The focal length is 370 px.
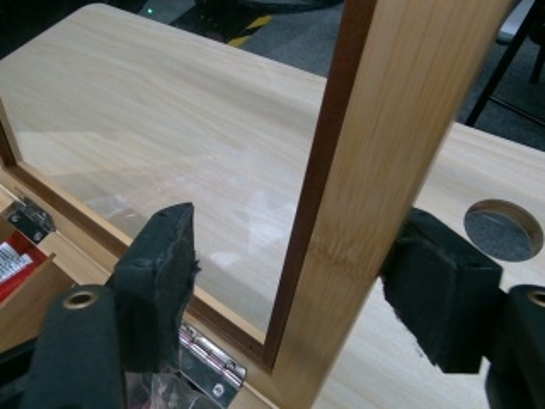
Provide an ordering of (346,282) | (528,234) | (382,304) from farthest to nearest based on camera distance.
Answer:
(528,234), (382,304), (346,282)

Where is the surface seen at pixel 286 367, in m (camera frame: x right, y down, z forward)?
(0.005, 0.058, 0.131)

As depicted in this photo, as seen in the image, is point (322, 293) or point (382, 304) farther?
point (382, 304)

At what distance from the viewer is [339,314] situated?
10.3cm

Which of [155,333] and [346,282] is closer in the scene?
[155,333]

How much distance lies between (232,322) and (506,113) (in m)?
1.278

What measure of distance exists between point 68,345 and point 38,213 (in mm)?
186

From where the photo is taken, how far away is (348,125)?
6.1 cm

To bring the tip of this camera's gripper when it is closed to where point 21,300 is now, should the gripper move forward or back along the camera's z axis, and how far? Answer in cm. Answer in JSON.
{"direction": "forward", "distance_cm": 7.3}

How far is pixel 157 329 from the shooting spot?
71 millimetres

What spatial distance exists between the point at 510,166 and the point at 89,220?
0.302 metres

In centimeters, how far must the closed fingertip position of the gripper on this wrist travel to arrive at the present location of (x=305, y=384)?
6.0

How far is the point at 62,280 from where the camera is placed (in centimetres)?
20.1

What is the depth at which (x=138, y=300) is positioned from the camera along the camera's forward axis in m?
0.070

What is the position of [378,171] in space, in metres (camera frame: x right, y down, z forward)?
(0.018, -0.006, 0.062)

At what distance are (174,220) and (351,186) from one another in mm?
44

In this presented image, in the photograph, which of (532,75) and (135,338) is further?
(532,75)

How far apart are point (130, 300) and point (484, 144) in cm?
31.9

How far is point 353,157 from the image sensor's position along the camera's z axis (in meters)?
0.063

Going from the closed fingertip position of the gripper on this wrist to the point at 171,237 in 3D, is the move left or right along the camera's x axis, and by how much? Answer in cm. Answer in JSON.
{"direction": "left", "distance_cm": 2.6}

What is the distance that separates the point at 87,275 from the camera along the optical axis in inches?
7.24

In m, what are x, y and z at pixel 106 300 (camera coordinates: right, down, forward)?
(-0.029, 0.017, 0.063)

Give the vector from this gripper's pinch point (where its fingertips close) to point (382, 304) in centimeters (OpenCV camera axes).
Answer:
(6.7, 5.8, 13.0)

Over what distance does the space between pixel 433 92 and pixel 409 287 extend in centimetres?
4.8

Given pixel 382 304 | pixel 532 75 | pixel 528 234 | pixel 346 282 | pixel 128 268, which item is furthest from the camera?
pixel 532 75

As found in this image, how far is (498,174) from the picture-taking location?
291 millimetres

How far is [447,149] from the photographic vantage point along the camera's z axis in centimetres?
30.8
